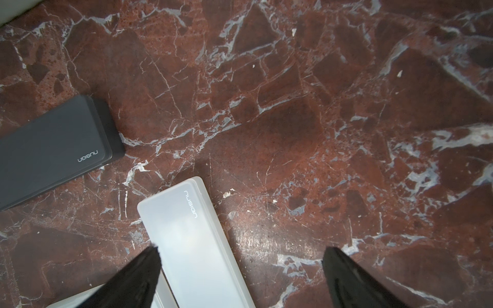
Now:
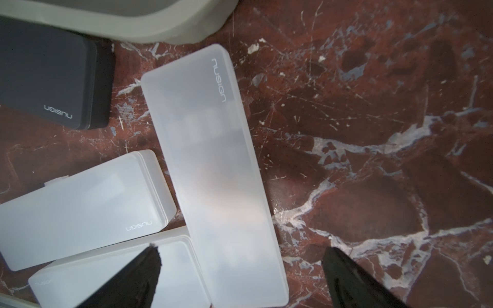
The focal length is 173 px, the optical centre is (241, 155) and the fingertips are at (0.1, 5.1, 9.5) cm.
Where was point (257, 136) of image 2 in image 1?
[236, 253]
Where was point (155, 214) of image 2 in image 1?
out of view
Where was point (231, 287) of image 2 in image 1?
out of view
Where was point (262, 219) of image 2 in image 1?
out of view
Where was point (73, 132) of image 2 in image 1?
[96, 251]
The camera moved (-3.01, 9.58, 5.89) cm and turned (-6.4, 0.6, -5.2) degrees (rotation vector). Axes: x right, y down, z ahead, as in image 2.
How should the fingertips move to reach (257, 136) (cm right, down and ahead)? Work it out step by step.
In image 1: (236, 253)
Lens distortion: small, but non-square pixels can throw off triangulation
Depth by eye ≈ 14.8 cm
Right of the camera ≈ 1.4 cm
Down from the camera ≈ -1.4 cm
Offset = (right, down, depth) - fingertips = (1.4, -1.4, 14.8) - (0.1, 5.1, 9.5) = (1.3, -6.5, 5.3) cm
Would closing now pinch that exact spot? no
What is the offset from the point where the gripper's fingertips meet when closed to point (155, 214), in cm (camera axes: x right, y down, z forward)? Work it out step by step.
In image 1: out of view, so can't triangulate
Depth by eye ≈ 15.4 cm
Right of the camera ≈ -7.6 cm
Down from the camera ≈ 4.9 cm
Offset = (right, down, depth) - fingertips = (-7.6, 4.9, 15.4) - (0.1, 5.1, 9.5) = (-7.7, -0.2, 5.9) cm
Would closing now pinch that exact spot? no
